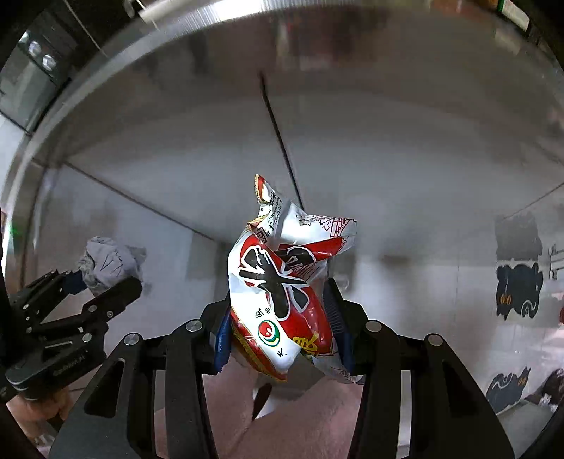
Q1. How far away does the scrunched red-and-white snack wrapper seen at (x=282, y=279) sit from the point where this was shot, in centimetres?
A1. 8.3 cm.

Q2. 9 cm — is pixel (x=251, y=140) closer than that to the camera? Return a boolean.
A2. False

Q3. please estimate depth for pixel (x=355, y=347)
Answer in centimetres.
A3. 6.6 cm.

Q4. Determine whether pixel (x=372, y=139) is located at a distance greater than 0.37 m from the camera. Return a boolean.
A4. False

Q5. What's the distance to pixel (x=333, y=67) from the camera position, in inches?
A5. 3.9 in.

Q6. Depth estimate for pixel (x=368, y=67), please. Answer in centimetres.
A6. 9.3 cm.

